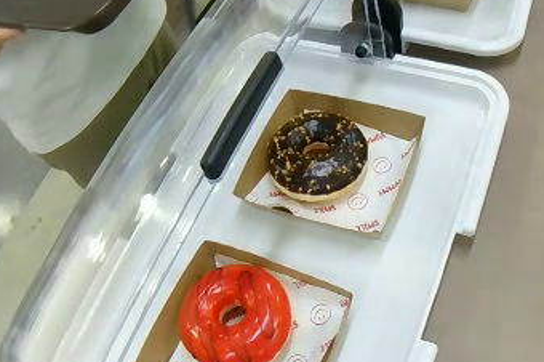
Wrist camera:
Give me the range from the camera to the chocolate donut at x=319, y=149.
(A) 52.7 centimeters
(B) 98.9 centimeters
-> (A)
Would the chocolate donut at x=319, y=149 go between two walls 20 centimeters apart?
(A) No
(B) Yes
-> (B)
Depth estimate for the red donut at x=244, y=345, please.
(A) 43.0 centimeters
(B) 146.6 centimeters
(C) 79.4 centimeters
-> (A)
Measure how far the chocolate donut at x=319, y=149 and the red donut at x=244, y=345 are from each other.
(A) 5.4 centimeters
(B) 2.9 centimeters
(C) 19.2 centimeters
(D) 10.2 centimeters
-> (C)
